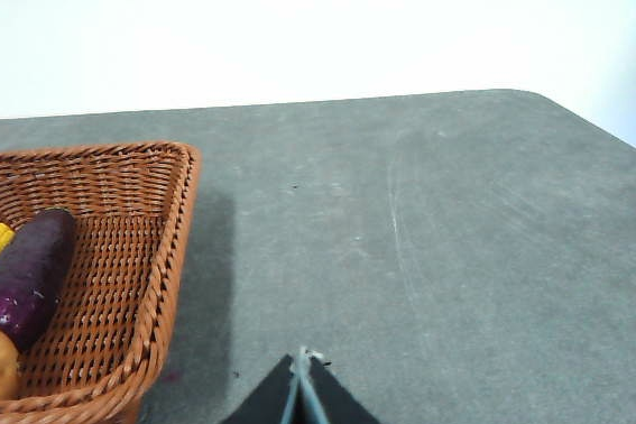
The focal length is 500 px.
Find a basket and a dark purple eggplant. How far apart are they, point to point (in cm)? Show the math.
Basket: pixel (90, 369), depth ≈ 29.0 cm
Dark purple eggplant: pixel (16, 296), depth ≈ 28.0 cm
Difference across the image ≈ 5.6 cm
Depth difference = 29.0 - 28.0 = 1.0 cm
Total distance = √(difference across the image² + depth difference²) = √(5.6² + 1.0²) = 5.7 cm
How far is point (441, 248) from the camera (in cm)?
39.6
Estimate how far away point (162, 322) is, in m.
0.240
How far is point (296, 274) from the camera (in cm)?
37.1
